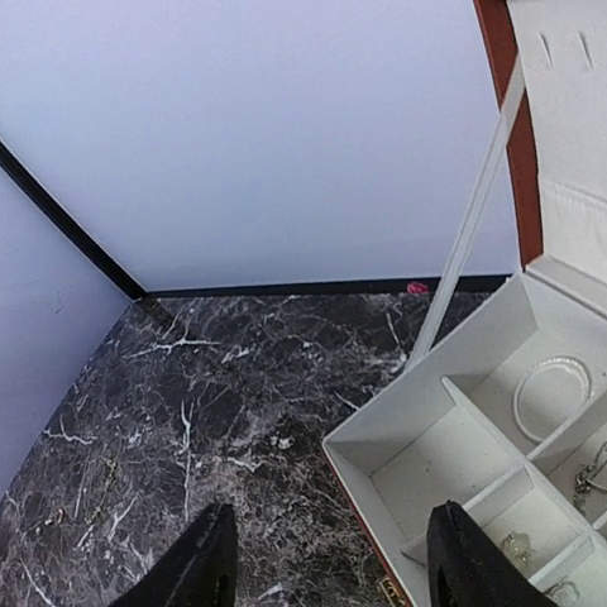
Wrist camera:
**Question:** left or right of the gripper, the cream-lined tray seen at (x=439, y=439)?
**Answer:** right

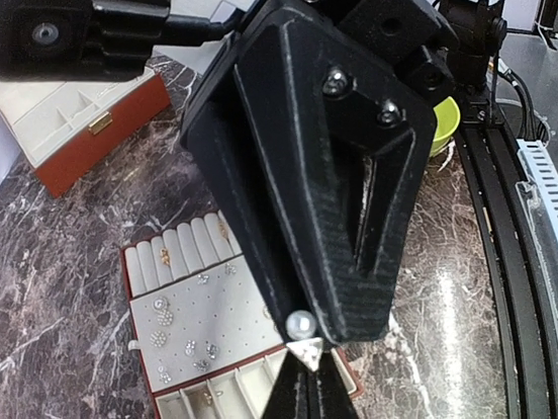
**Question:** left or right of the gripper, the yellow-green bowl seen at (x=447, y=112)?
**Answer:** right

